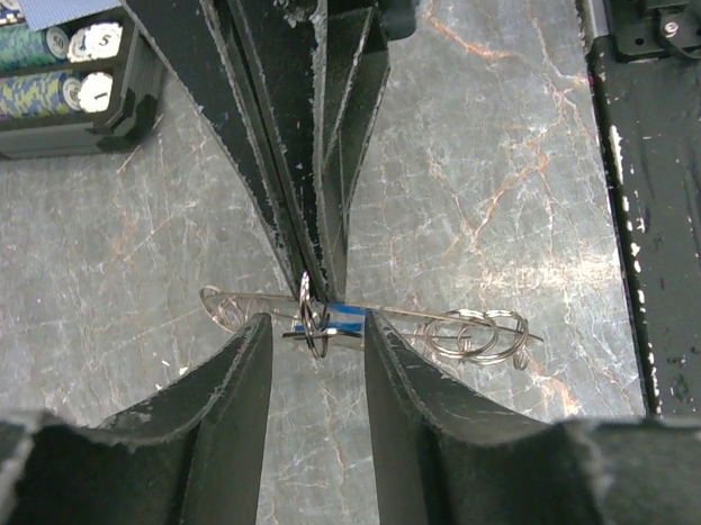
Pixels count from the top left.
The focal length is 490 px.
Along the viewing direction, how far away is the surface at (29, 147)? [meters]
0.438

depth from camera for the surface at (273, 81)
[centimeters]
10.0

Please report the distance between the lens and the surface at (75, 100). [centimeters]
40.8

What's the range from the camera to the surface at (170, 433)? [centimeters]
6.4

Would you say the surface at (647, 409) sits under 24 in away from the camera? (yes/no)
Yes.

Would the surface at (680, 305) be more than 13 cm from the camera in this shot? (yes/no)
Yes.

